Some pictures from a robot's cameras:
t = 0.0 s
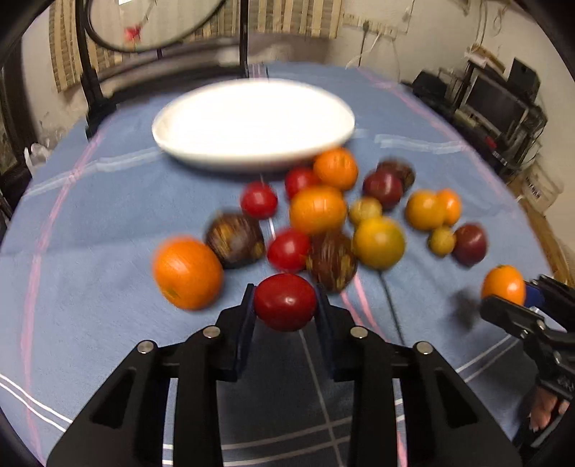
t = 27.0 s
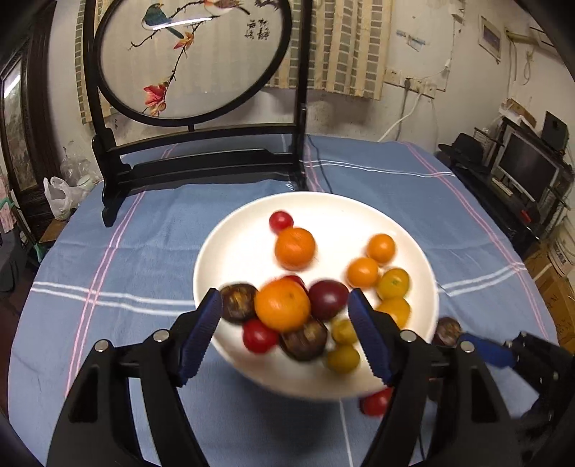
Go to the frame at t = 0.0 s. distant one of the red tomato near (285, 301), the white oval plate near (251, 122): white oval plate
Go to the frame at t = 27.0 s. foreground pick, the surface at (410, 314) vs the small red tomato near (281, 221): surface at (410, 314)
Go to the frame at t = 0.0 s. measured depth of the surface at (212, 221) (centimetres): 16
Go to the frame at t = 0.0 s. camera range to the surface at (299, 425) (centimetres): 10
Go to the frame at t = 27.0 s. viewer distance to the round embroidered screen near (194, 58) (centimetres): 21
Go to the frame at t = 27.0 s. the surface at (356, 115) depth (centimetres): 93
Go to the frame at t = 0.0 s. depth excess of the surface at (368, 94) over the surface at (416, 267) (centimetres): 25
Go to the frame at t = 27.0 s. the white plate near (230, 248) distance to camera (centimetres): 25
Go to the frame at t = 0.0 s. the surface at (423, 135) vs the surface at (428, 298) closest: surface at (428, 298)
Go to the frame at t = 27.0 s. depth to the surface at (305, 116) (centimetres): 30
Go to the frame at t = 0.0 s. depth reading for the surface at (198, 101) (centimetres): 28
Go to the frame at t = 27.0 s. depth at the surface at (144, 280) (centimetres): 22
